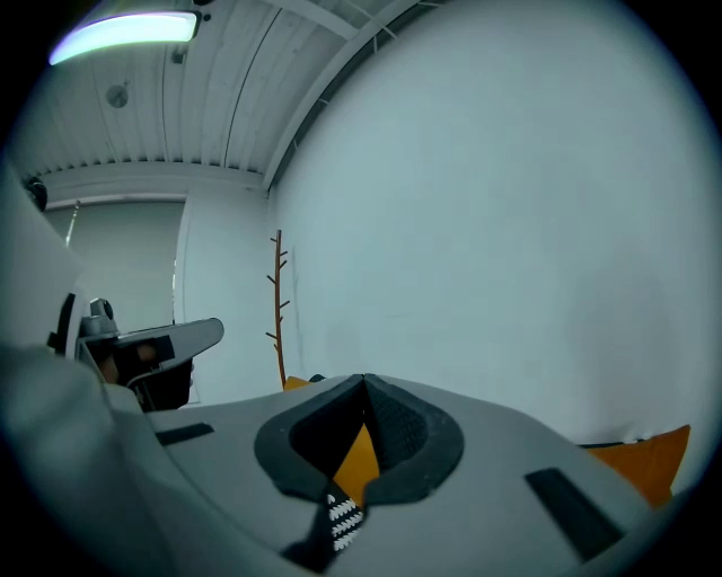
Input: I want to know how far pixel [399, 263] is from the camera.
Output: 55.8 cm
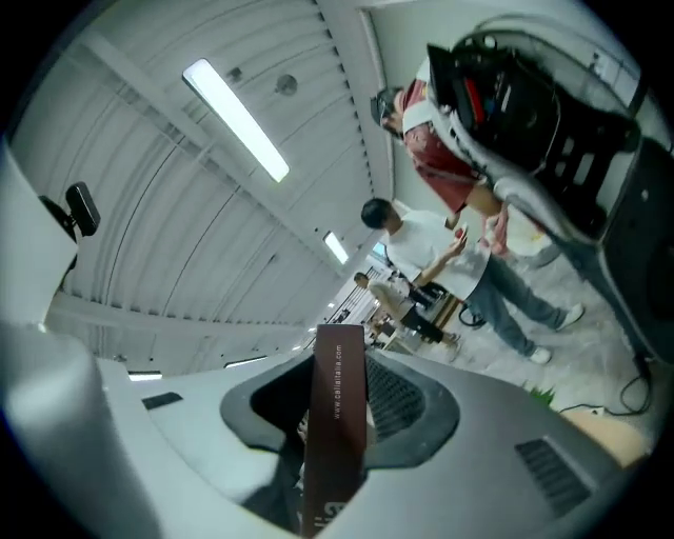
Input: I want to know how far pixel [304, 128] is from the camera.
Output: 144.3 cm
